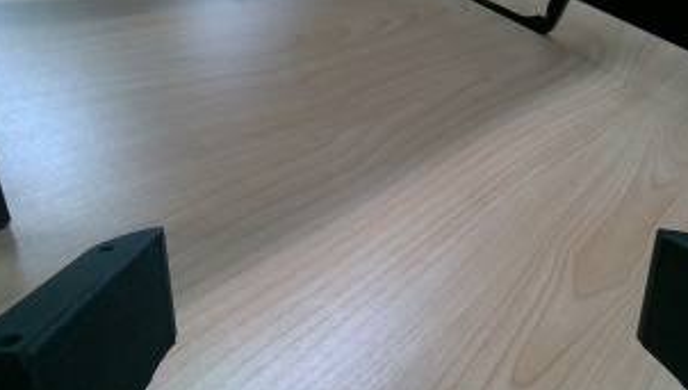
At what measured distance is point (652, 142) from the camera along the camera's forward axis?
1.222 feet

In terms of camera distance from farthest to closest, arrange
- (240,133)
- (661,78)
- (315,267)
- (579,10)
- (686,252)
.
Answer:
(579,10), (661,78), (240,133), (315,267), (686,252)

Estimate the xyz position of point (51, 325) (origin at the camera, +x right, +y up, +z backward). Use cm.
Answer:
(-3.6, -1.6, -6.2)

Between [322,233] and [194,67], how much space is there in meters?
0.152

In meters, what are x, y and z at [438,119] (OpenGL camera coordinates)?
(0.062, 0.049, -0.324)

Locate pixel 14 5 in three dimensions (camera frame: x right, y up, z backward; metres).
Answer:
(-0.203, 0.117, -0.316)

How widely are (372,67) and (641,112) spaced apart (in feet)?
0.782

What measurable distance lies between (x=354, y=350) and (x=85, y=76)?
21.1cm

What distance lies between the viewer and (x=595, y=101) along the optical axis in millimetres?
408

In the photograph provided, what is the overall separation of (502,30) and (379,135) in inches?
10.99

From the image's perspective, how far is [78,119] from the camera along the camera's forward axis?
0.803 ft

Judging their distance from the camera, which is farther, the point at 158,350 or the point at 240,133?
the point at 240,133

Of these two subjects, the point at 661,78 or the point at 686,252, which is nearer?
the point at 686,252

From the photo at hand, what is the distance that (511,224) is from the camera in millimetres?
253

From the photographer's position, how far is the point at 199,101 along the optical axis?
10.99 inches

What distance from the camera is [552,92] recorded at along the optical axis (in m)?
0.405

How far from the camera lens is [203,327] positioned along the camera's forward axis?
17.2cm

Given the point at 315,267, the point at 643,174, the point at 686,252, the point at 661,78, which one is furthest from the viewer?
the point at 661,78

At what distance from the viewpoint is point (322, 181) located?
248 millimetres

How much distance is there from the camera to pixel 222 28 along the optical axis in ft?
1.175

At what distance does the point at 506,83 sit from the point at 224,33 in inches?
8.65

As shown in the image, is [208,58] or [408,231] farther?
[208,58]

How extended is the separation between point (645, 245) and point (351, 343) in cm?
18.6
